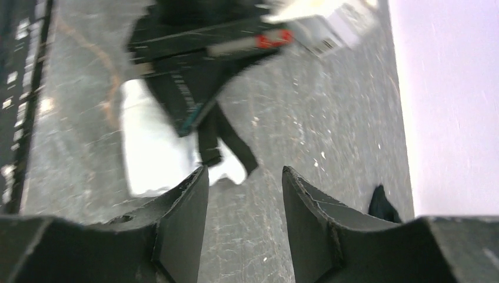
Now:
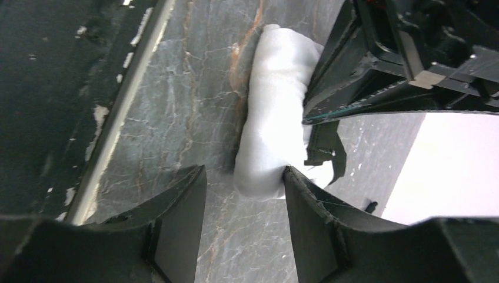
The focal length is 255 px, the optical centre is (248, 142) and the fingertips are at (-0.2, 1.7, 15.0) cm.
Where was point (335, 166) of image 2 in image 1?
[240, 159]
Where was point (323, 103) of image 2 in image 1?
[178, 114]
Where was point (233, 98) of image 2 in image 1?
[120, 135]
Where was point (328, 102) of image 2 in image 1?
[181, 112]
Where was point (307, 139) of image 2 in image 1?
[197, 146]
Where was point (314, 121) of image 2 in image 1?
[189, 130]
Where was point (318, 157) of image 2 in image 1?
[207, 156]
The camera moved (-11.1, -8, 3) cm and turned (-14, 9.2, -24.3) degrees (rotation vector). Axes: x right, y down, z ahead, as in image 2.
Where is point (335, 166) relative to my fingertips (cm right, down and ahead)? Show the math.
In image 1: (240, 159)
Lens distortion: small
With the camera's turn undone = (240, 159) rotated by (14, -9.2, 24.3) degrees = (206, 84)
Shift in x = 206 - 335 = -129 px
Pixels from centre = 206 - 248 = -42 px
Depth = (focal length · move right - pixels from centre · move ahead) / shift = (255 · (-11.1) - (-42) · 3) / (-129) = (-2830.5 - (-126)) / (-129) = -2704.5 / (-129) = 21.0 cm
Right of the camera = (x - centre x) · depth / focal length = (335 - 248) · 21.0 / 255 = 7.2 cm
Down from the camera = (y - centre y) · depth / focal length = (166 - 142) · 21.0 / 255 = 2.0 cm
Offset = (right, down, depth) - fingertips = (7.2, 2.0, 21.0) - (-0.2, 1.7, 15.0) = (7.4, 0.3, 6.0) cm
Is that point where the fingertips would close? no
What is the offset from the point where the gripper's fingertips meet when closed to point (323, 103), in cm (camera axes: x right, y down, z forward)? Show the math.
In image 1: (178, 114)
Lens distortion: small
With the camera's turn undone = (178, 114) rotated by (14, -9.2, 24.3) degrees = (160, 6)
Shift in x = 160 - 323 = -163 px
Pixels from centre = 160 - 248 = -88 px
Depth = (focal length · move right - pixels from centre · move ahead) / shift = (255 · (-11.1) - (-88) · 3) / (-163) = (-2830.5 - (-264)) / (-163) = -2566.5 / (-163) = 15.7 cm
Right of the camera = (x - centre x) · depth / focal length = (323 - 248) · 15.7 / 255 = 4.6 cm
Down from the camera = (y - centre y) · depth / focal length = (103 - 142) · 15.7 / 255 = -2.4 cm
Offset = (right, down, depth) - fingertips = (4.6, -2.4, 15.7) - (-0.2, 1.7, 15.0) = (4.8, -4.1, 0.7) cm
Is that point where the fingertips would close? no
